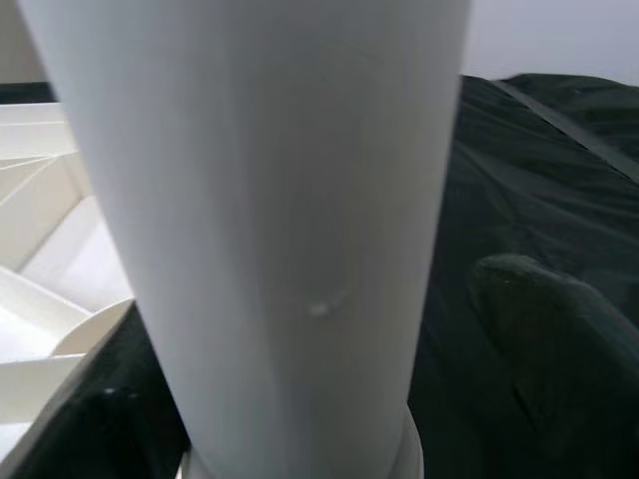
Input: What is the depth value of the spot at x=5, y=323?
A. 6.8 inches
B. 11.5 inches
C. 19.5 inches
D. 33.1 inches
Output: A
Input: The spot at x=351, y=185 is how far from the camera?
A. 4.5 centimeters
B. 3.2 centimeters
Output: A
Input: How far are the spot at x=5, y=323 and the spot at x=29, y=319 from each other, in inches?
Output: 0.4 inches
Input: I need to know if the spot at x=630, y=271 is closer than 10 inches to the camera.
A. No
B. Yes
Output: B
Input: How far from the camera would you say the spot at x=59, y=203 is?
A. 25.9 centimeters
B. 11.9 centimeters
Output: A
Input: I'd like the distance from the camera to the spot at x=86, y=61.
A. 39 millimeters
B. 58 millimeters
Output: A
